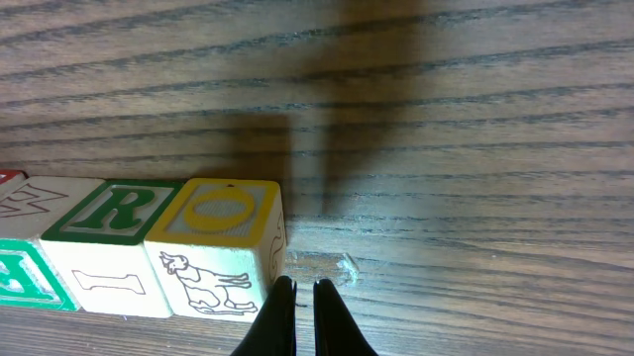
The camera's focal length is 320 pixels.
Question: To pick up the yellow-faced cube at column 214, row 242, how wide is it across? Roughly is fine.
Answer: Approx. 4 centimetres.

